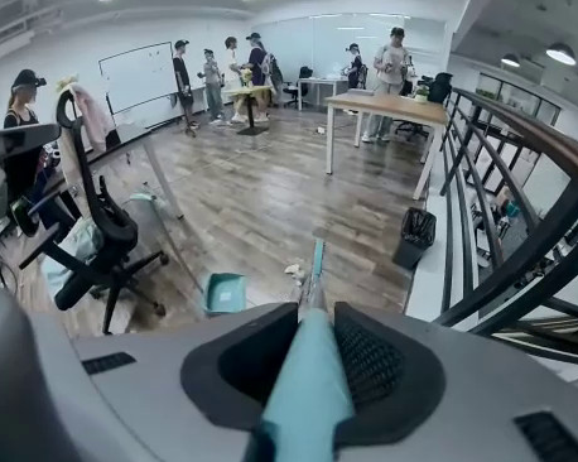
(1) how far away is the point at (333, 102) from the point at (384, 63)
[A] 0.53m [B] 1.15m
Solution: [B] 1.15m
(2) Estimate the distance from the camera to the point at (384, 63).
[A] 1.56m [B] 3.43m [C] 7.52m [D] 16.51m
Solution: [A] 1.56m
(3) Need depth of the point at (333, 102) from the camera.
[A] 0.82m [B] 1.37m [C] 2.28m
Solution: [B] 1.37m
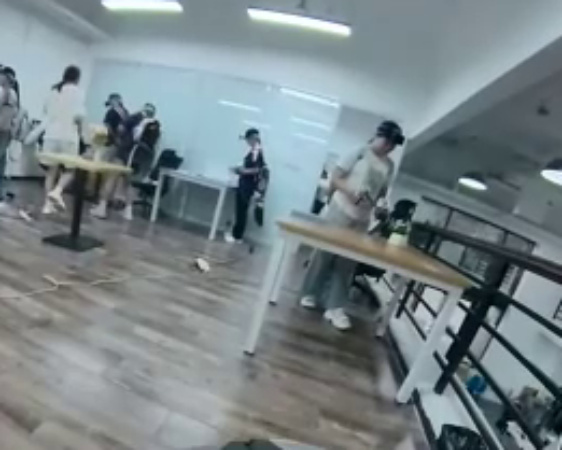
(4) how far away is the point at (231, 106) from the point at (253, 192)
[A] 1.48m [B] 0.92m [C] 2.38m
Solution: [A] 1.48m
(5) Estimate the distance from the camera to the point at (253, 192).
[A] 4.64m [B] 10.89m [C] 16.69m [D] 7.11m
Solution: [A] 4.64m
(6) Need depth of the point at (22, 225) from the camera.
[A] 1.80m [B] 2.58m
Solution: [B] 2.58m
